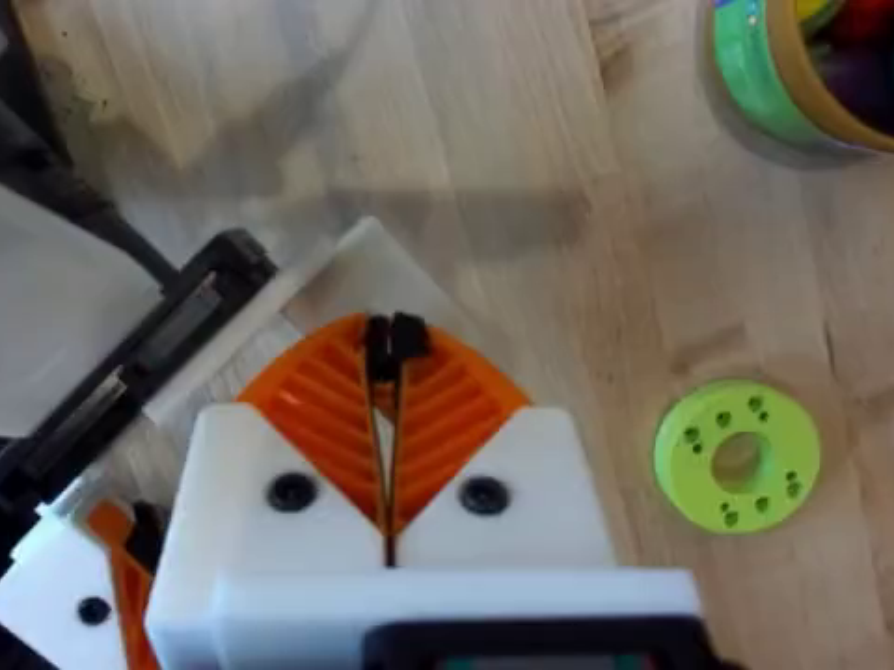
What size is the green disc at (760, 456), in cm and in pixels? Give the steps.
True size ~ 8.8 cm
Edges: (654, 456), (818, 456)
Size in the image = 818 - 654 = 164 px
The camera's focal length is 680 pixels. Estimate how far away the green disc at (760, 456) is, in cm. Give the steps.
Distance = focal length * true size / size in the image = 680 * 8.8 / 164 = 36.5 cm
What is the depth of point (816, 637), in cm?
41.9
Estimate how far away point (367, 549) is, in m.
0.112
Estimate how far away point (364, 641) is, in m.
0.101
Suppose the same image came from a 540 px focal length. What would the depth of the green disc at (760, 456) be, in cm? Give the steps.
Distance = focal length * true size / size in the image = 540 * 8.8 / 164 = 29.0 cm
